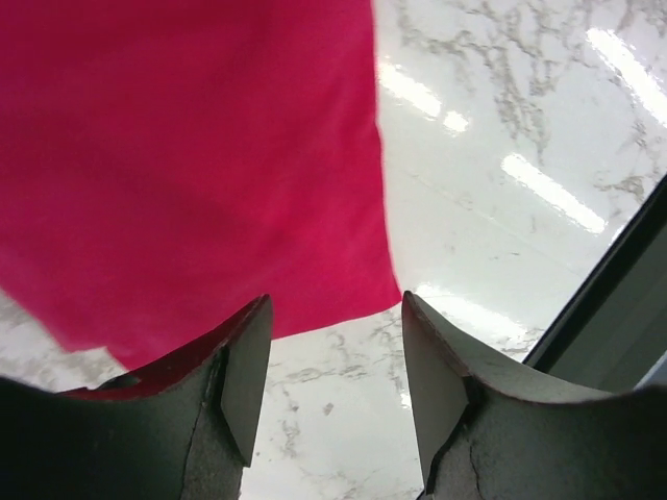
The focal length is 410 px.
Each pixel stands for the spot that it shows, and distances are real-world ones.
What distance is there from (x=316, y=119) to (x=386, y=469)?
0.289 meters

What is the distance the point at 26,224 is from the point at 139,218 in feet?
0.156

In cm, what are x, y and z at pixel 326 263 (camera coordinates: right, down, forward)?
(-0.7, 0.6, 22.8)

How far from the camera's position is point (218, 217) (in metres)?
0.193

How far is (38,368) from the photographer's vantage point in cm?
21.6

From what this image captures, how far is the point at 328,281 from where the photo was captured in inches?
9.14

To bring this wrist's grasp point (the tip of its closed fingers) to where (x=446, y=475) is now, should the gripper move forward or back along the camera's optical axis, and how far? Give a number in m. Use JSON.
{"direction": "back", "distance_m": 0.063}

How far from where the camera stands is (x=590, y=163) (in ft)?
0.874

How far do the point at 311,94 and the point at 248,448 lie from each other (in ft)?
0.469

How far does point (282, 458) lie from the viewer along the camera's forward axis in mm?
297

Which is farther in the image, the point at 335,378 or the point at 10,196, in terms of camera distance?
the point at 335,378

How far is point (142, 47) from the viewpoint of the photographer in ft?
0.524

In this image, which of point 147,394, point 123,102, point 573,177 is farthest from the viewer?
point 573,177

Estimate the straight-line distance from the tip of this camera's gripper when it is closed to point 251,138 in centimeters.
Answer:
8.4

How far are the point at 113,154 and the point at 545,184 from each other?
0.248 metres

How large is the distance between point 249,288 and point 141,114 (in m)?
0.097

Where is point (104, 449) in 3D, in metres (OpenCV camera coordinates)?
(-0.029, 0.024, 0.049)

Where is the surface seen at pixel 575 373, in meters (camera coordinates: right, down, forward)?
(0.205, 0.106, 0.352)

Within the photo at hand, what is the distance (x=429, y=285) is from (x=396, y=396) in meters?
0.093

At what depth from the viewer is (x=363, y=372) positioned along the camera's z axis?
28.4 cm

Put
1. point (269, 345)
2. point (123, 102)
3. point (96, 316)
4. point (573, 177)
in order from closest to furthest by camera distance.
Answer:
point (269, 345), point (123, 102), point (96, 316), point (573, 177)

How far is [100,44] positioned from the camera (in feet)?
0.508

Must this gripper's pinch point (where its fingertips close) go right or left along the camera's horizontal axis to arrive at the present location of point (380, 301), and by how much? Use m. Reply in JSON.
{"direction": "right", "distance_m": 0.027}

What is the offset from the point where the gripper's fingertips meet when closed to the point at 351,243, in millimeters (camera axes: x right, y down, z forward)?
(8, -23, 79)

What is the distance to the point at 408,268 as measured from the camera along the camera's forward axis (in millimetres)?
259

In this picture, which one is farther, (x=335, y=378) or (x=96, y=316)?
(x=335, y=378)

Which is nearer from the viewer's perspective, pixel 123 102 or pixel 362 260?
pixel 123 102
